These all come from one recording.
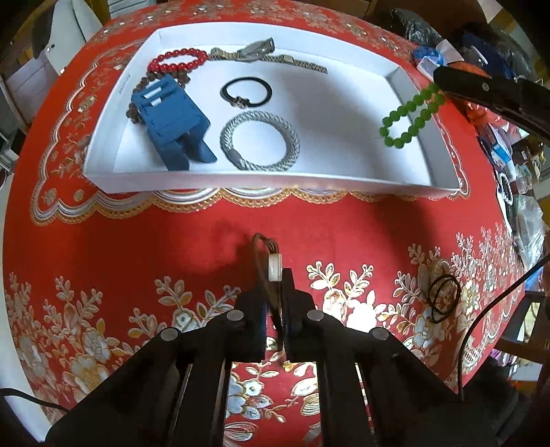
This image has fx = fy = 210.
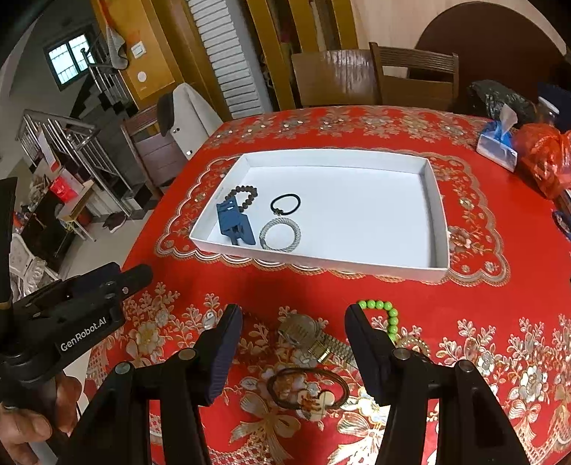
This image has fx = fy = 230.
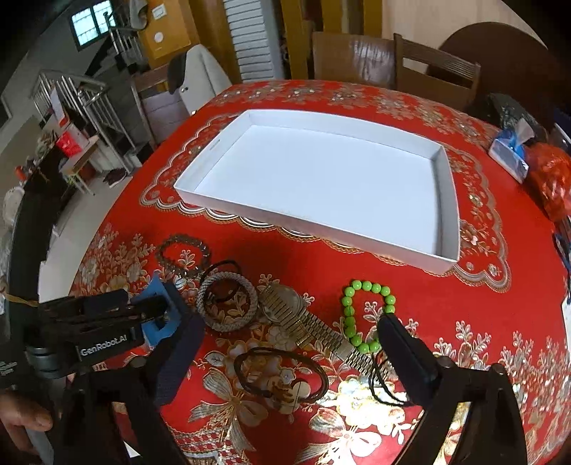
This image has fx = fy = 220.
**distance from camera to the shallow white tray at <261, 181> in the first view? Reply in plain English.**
The camera is 130 mm from the shallow white tray at <261, 181> in the first view.

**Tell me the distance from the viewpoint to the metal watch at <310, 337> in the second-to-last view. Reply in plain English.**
Roughly 207 mm.

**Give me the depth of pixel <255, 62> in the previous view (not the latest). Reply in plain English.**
It's 943 mm away.

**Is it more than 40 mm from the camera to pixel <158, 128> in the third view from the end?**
Yes.

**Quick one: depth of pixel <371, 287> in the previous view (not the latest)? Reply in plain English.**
About 237 mm.

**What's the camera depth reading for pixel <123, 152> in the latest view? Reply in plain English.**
I'd say 1574 mm.

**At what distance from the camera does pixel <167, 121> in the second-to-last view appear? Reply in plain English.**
Looks like 798 mm.

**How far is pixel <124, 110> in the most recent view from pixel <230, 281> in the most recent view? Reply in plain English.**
I get 2393 mm.

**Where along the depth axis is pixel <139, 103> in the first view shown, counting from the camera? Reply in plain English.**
Roughly 94 mm.

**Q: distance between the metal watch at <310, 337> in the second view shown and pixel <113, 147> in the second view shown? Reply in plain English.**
It's about 2491 mm.

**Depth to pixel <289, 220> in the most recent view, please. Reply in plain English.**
Maybe 213 mm.

